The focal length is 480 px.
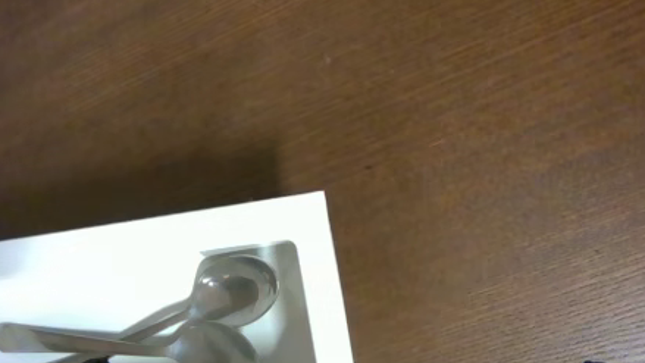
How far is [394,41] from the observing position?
0.276m

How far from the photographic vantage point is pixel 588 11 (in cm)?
25.8

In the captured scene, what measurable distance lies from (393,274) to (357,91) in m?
0.108

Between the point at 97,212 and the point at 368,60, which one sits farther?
the point at 97,212

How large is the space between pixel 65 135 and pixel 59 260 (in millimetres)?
95

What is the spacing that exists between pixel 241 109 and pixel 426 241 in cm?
13.5

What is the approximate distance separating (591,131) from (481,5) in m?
0.093

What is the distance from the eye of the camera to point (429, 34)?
273mm

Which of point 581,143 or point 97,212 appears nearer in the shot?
point 581,143

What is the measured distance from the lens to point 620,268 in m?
0.252

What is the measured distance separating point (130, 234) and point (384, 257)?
0.139 meters

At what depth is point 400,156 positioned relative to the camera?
0.901ft

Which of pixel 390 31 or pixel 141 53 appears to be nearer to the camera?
pixel 390 31

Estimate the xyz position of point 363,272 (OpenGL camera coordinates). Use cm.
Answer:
(2.5, -5.4, -27.7)

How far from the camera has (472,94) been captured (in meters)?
0.268

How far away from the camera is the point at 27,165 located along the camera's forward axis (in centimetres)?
31.7

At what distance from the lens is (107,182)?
12.09 inches

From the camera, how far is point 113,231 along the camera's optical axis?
0.248 metres

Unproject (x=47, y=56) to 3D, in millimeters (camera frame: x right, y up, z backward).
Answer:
(-175, 79, -316)

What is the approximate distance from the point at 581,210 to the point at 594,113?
0.176ft

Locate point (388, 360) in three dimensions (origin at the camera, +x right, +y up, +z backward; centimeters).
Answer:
(3.9, -10.6, -27.4)
